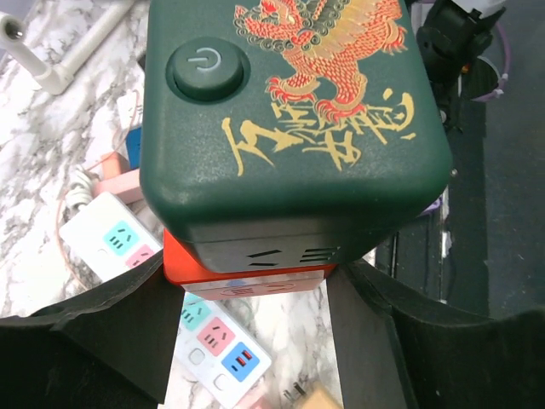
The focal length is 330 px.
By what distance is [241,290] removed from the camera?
0.141 metres

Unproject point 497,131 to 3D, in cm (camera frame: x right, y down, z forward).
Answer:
(35.4, -12.2, 52.4)

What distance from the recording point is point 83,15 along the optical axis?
0.646 m

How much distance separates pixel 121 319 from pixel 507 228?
539 millimetres

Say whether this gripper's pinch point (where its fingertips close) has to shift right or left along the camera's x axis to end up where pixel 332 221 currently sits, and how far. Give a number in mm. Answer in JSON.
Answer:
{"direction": "right", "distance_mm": 17}

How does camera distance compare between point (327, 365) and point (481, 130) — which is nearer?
point (327, 365)

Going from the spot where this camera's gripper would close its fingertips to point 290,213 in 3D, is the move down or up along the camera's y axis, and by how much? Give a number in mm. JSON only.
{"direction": "up", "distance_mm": 18}

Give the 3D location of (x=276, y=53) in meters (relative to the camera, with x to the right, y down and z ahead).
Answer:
(0.000, -0.029, 0.062)

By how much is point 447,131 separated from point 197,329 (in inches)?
18.60

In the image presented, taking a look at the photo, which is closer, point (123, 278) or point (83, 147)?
point (123, 278)

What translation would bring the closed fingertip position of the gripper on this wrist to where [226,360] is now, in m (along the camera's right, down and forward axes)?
(-0.051, 0.162, 0.246)

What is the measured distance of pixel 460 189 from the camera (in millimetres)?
495

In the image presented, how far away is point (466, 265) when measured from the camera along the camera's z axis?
45.8cm

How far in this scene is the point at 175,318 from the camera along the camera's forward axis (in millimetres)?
126

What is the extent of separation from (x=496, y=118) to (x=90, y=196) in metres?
0.623

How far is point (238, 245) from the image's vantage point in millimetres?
72

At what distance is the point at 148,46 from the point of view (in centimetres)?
6.4

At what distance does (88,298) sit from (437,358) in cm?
8.0

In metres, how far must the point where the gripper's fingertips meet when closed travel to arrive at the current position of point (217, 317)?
0.287

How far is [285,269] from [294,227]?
0.051 metres

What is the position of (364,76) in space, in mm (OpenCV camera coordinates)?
(16, -24, 61)

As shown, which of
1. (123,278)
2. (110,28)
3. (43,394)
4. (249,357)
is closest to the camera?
(43,394)

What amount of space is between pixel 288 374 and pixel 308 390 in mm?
36

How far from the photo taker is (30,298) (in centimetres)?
46.8

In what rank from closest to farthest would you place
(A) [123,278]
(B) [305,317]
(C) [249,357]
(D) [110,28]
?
1. (A) [123,278]
2. (C) [249,357]
3. (B) [305,317]
4. (D) [110,28]

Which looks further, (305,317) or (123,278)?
(305,317)

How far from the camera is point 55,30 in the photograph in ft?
2.088
